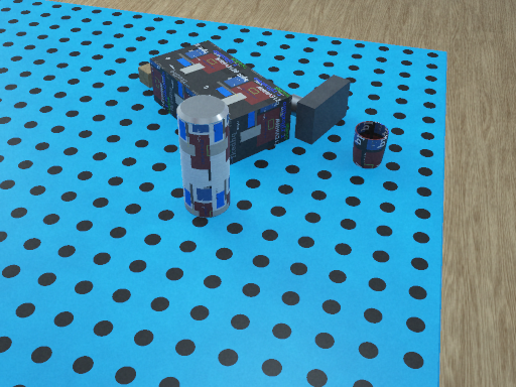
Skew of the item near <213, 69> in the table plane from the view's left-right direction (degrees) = 53
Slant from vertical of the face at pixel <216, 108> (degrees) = 89
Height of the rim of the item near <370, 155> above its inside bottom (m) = 0.041
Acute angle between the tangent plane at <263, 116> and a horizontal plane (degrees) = 90
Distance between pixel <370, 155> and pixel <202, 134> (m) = 0.239
